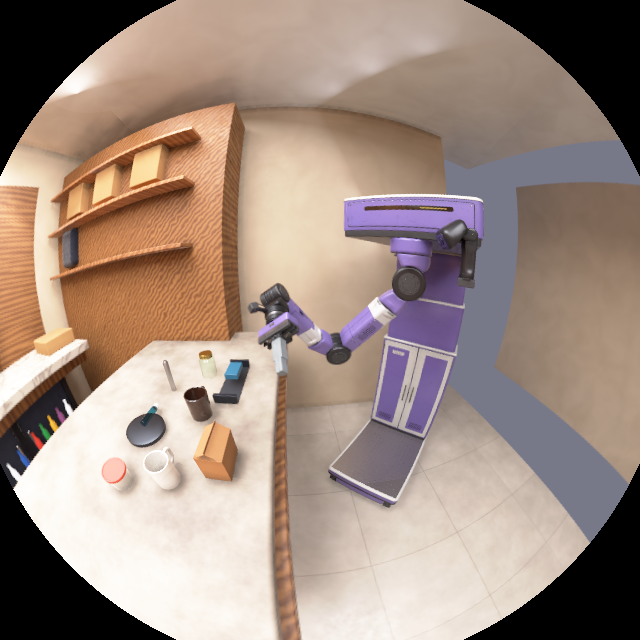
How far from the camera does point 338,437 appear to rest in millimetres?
1634

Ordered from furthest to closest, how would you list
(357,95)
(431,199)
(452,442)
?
1. (452,442)
2. (357,95)
3. (431,199)

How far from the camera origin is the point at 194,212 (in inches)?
39.97

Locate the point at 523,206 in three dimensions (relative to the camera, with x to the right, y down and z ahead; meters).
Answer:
(2.880, -1.606, 1.666)

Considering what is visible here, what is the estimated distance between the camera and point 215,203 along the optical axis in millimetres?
1021

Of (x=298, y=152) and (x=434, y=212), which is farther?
(x=298, y=152)

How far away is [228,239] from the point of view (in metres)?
1.225

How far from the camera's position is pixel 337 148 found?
1.319m

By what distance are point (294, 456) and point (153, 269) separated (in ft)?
5.640

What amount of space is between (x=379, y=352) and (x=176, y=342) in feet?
5.622

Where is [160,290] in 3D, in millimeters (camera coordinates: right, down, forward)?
(-1068, -198, 1125)

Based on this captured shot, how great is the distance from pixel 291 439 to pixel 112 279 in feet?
6.437

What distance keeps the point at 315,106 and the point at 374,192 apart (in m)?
0.974

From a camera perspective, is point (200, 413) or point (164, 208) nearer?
point (200, 413)

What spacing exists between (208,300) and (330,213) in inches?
43.05

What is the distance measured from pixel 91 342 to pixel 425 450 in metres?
3.158

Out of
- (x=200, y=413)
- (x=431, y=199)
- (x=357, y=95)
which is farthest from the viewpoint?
(x=357, y=95)

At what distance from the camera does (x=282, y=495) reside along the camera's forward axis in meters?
0.438

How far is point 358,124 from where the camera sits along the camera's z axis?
4.096 ft

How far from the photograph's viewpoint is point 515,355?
2.129 meters

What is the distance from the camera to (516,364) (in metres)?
2.094

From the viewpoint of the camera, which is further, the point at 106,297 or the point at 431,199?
the point at 106,297

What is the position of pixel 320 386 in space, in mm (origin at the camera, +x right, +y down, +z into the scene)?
(5, 639, 1963)
